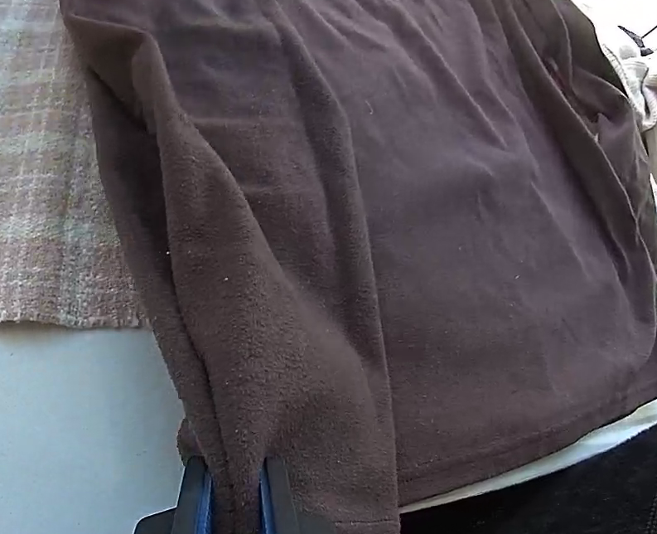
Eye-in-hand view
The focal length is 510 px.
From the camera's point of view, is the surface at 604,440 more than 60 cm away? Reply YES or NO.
NO
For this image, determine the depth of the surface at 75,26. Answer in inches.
approximately 6.9 in
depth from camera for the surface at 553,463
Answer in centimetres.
approximately 23.3 cm
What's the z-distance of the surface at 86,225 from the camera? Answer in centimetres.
approximately 15.8 cm
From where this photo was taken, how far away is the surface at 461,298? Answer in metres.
approximately 0.234 m
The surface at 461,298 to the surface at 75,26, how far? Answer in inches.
approximately 8.1 in
